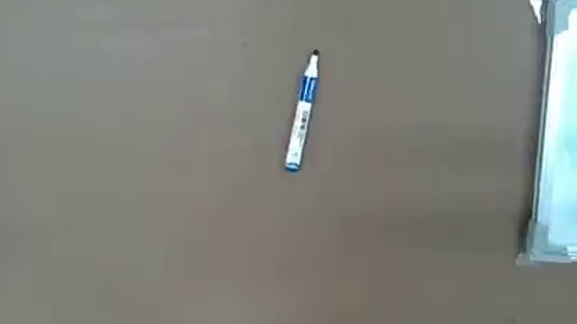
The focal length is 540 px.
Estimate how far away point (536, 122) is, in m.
0.595
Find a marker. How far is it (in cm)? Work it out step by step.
Location: (309, 78)
Edges: (291, 171), (315, 50)
Apparent size = sqrt((315 - 291)**2 + (171 - 50)**2) = 123 px
Real size ~ 13.6 cm
Depth = focal length * real size / apparent size = 540 * 13.6 / 123 = 59.7 cm
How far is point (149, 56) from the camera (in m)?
0.603
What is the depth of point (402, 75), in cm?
59.3
